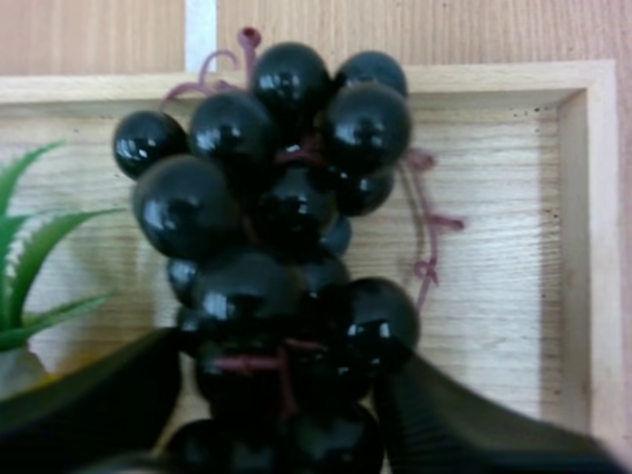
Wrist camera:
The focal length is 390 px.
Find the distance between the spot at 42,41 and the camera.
147 mm
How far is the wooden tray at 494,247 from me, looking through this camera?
123 mm
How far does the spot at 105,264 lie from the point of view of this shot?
135 mm
